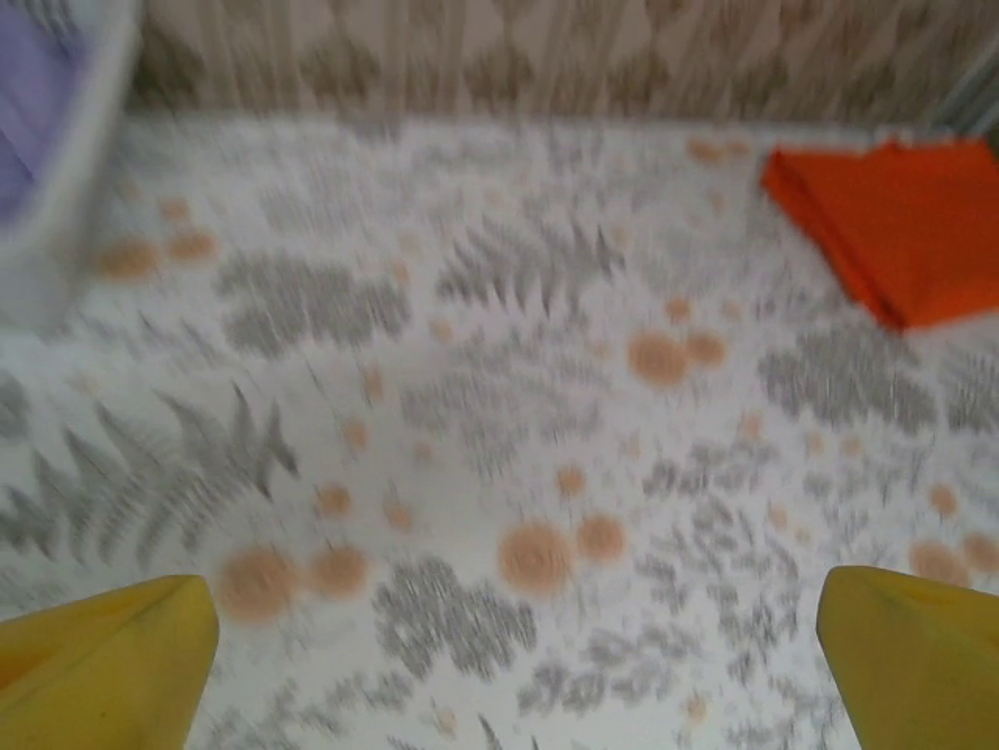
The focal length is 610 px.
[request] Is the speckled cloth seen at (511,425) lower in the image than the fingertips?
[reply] no
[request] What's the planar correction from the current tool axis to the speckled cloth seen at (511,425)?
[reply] right 0.1 cm, then down 12.3 cm
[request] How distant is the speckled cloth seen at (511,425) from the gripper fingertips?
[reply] 28.9 cm
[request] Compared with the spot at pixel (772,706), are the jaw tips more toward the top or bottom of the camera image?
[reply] top
